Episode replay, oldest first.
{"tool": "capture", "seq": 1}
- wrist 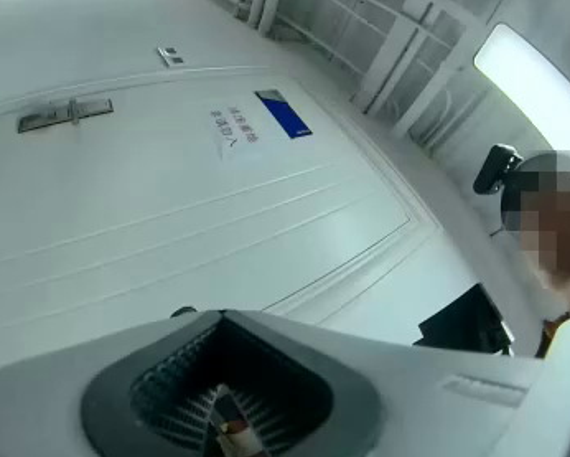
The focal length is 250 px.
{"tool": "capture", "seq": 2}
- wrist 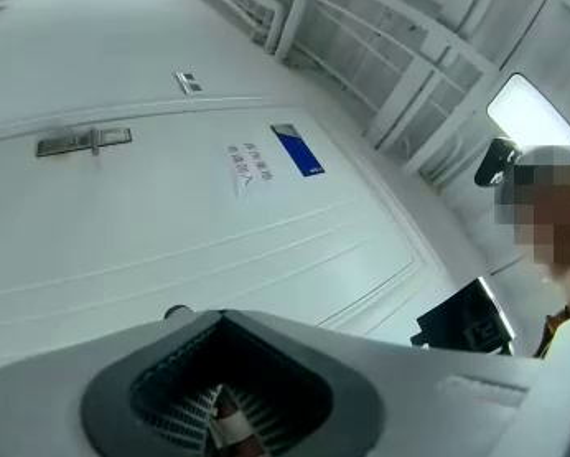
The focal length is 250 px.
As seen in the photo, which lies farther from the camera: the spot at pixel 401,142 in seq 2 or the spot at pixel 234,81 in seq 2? The spot at pixel 401,142 in seq 2.
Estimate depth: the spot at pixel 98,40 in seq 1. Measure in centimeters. 81.9 cm.
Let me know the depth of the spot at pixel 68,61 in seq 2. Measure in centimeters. 78.5 cm.
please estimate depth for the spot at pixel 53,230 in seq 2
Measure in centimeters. 48.2 cm.
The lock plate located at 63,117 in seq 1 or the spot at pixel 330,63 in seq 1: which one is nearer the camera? The lock plate located at 63,117 in seq 1.
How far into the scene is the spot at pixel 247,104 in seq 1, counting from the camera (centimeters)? 92.3 cm.
